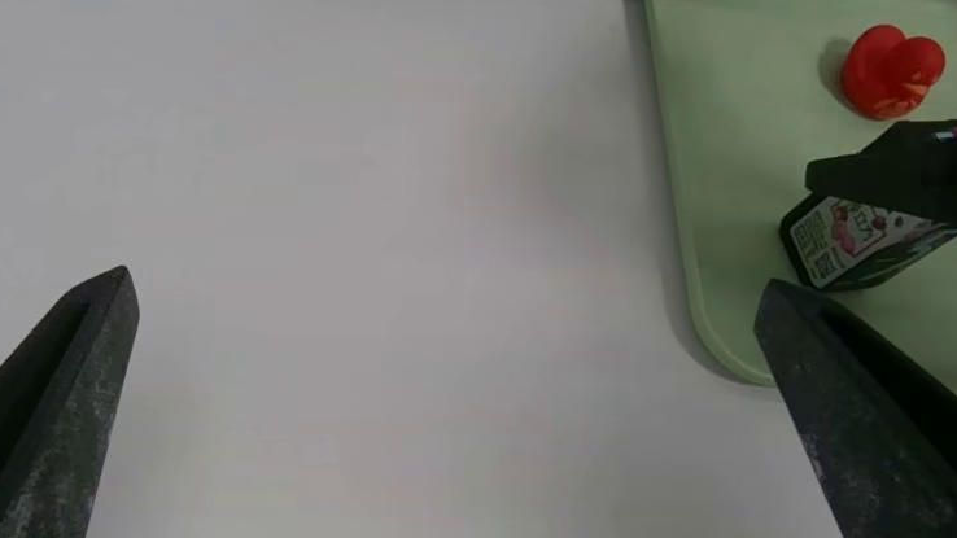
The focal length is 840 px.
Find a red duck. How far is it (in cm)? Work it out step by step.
Position in the image: (891, 70)
Opposite edges: (853, 44), (924, 97)
Span in the image = sqrt((924 - 853)^2 + (97 - 44)^2) = 89 px
Real span ≈ 4.5 cm
Distance from the camera = focal length * real span / span in the image = 840 * 4.5 / 89 = 42.5 cm
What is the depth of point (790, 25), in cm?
46.2
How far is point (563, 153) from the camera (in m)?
0.40
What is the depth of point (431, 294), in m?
0.35
